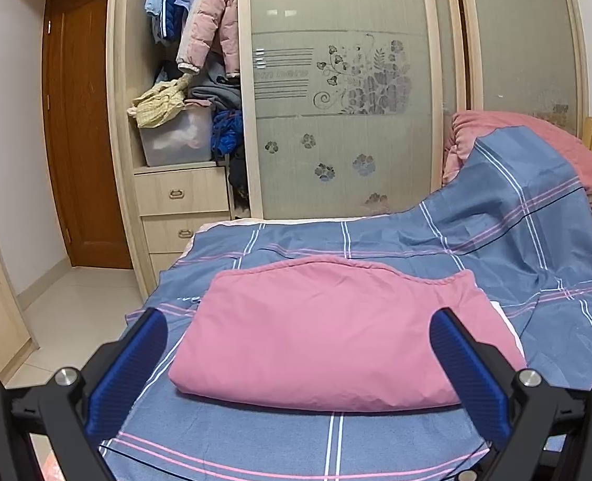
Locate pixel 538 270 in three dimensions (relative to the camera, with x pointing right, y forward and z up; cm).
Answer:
(68.9, 72.9, -9.9)

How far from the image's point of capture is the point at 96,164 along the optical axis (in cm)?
172.5

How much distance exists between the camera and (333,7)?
3.428 feet

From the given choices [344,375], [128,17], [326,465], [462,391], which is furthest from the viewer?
[128,17]

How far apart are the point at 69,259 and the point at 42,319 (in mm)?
690

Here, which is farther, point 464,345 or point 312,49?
point 312,49

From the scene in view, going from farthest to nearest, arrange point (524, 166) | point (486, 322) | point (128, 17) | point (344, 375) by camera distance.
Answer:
1. point (128, 17)
2. point (524, 166)
3. point (486, 322)
4. point (344, 375)

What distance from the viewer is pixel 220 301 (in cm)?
58.1

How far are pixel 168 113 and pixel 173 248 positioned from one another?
2.060ft

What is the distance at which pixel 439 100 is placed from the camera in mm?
1187

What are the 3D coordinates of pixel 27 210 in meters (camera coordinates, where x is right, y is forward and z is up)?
(-1.742, 1.550, 0.155)

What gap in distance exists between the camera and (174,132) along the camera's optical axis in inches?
51.08

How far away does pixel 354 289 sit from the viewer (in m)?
0.60

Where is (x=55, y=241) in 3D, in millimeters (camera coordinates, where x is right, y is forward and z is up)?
(-1717, 1844, -38)

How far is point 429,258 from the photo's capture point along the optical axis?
884mm

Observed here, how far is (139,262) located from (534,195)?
5.271 feet

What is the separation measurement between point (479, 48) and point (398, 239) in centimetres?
99.5

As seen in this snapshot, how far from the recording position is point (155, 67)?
4.765ft

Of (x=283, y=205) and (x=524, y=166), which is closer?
(x=524, y=166)

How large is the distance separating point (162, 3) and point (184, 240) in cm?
114.8

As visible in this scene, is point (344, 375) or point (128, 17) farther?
point (128, 17)

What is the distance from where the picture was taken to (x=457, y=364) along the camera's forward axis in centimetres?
10.0

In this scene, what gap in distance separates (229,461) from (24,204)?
2.09 m
